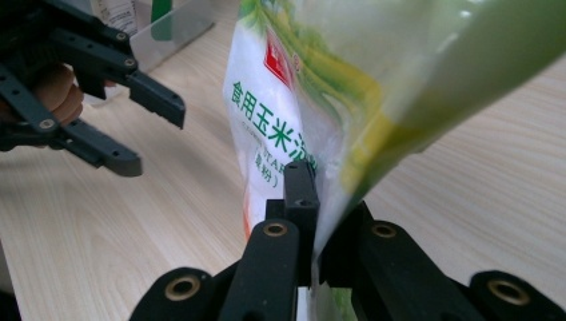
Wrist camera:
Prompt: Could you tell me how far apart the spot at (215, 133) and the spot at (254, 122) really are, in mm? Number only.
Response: 156

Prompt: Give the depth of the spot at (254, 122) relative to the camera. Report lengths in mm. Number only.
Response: 151

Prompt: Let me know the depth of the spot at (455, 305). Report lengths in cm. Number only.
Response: 4.8

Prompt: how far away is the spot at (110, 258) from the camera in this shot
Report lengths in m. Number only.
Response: 0.238

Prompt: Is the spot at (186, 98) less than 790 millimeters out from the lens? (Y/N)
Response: Y.

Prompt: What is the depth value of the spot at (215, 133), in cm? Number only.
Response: 29.7

